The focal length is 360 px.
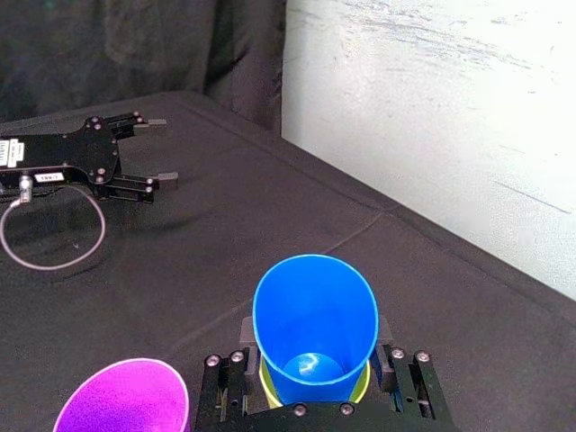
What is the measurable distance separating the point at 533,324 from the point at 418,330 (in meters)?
0.112

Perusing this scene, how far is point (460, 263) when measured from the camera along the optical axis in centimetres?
39.3

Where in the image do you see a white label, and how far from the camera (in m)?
[50,178], 0.316 m

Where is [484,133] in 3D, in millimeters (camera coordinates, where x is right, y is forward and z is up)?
(339, 618, 155)

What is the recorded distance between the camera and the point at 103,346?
29.5 cm

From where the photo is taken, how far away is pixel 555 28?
49.2 centimetres

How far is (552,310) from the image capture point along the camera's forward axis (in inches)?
13.54

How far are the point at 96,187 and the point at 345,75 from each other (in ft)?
2.155

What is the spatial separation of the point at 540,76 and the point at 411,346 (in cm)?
47.4

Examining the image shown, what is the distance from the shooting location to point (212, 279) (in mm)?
359

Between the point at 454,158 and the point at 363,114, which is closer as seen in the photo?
the point at 454,158

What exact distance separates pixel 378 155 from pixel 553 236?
0.381 meters

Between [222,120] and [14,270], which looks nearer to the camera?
[14,270]

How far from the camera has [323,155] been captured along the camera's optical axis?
3.209 ft

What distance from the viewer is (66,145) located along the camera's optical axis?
32.5cm

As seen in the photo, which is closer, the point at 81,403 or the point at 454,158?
the point at 81,403

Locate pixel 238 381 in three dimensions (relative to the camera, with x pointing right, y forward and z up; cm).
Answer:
(-2.2, 14.7, -6.6)

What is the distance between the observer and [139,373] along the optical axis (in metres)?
0.203
